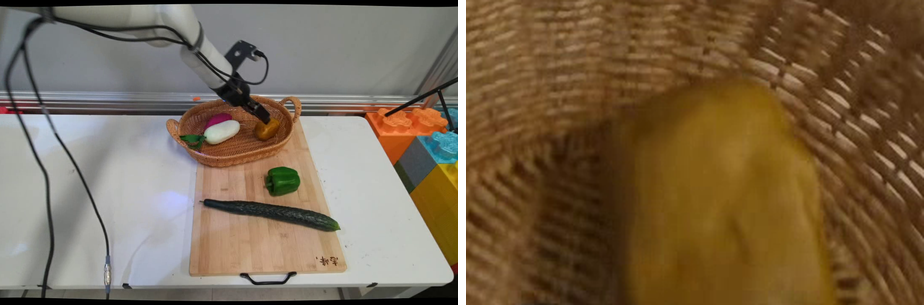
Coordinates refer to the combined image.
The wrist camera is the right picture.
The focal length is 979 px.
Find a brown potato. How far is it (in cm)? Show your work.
Location: (724, 248)
Opposite edges: (620, 275), (826, 243)
Size in pixels = √((826 - 620)² + (275 - 243)²) = 208 px
Actual size ≈ 5.5 cm
Distance from the camera = focal length · actual size / size in pixels = 979 · 5.5 / 208 = 25.9 cm
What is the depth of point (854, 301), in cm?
29.4
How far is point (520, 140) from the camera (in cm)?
29.3
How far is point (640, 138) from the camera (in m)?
0.273
